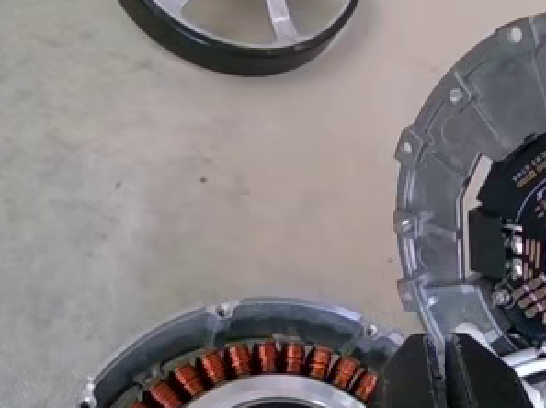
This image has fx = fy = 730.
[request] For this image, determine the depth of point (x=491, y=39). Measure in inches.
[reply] 4.2 in.
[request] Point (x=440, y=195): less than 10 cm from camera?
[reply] No.
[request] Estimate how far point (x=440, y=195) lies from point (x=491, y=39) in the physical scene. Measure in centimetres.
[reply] 2.8 cm.
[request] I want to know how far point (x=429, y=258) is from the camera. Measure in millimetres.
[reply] 128 mm.
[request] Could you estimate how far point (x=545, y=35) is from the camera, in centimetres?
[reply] 9.9 cm.
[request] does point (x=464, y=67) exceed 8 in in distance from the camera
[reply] No.
